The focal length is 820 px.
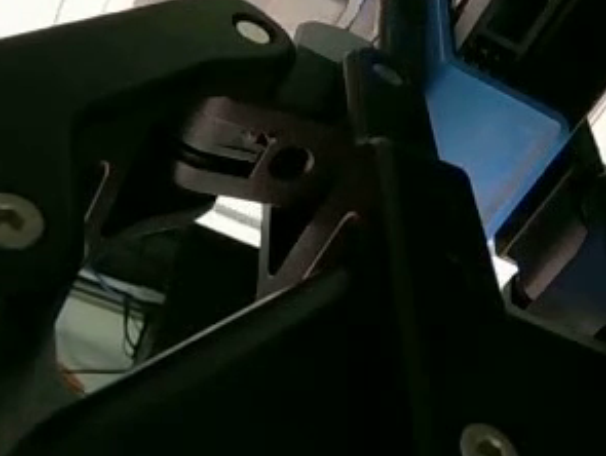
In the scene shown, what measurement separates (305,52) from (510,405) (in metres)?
0.06

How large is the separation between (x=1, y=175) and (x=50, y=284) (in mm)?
13

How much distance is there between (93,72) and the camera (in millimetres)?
91

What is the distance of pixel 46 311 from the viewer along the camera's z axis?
72 millimetres

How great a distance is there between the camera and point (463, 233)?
8.8 cm

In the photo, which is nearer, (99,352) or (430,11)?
(430,11)

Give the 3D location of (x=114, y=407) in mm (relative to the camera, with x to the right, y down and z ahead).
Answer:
(-14, 13, 66)

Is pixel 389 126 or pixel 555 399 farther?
pixel 389 126

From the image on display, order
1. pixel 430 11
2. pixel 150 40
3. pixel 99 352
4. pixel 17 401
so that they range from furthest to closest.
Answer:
pixel 99 352 > pixel 430 11 > pixel 150 40 > pixel 17 401

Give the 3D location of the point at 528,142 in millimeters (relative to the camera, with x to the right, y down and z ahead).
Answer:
(37, -14, 129)

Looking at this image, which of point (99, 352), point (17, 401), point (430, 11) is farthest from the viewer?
point (99, 352)

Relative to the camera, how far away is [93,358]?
162.2cm

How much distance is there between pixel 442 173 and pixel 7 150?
0.05 metres

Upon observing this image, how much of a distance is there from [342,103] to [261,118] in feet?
0.04

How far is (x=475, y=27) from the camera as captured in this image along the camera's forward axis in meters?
0.13

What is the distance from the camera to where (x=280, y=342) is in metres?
0.08

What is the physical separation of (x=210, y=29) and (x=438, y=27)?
0.156ft

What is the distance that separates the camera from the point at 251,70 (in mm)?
104

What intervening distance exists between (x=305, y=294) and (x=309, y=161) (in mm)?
33

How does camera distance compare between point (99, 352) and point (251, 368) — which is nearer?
point (251, 368)

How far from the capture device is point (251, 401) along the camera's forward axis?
0.231 feet

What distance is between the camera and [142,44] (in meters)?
0.10

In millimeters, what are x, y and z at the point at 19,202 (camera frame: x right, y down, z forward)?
(-24, -2, 75)
